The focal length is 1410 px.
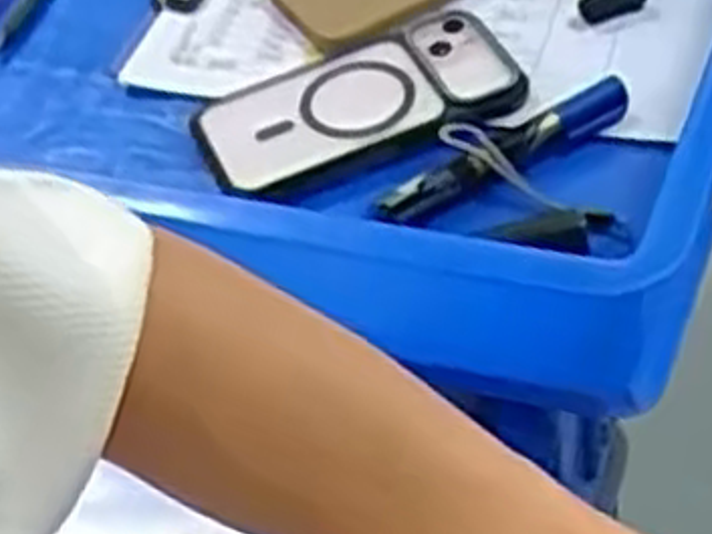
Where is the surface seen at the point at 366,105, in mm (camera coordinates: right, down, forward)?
(5, -77, 678)

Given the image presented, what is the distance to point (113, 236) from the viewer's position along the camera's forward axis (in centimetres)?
42.4

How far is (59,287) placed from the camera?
1.296ft

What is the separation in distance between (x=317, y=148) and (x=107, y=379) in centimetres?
28.7

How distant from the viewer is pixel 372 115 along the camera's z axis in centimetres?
67.4

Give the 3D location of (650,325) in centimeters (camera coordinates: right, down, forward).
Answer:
(10.8, 2.1, 50.8)

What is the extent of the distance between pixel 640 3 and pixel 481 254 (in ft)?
0.873

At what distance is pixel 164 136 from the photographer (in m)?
0.715

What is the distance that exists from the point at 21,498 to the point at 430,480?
4.71 inches

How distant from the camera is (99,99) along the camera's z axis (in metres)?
0.735

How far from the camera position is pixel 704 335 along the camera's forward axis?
2192mm

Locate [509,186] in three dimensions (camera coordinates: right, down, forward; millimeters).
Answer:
(69, -36, 631)

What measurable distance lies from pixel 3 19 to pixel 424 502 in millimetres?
460

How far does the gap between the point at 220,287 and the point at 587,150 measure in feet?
0.844

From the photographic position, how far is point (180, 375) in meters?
0.419

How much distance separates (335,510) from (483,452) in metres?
0.051

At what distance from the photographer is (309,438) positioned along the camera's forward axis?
1.397 feet

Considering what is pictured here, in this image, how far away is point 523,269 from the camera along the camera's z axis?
48.8 cm
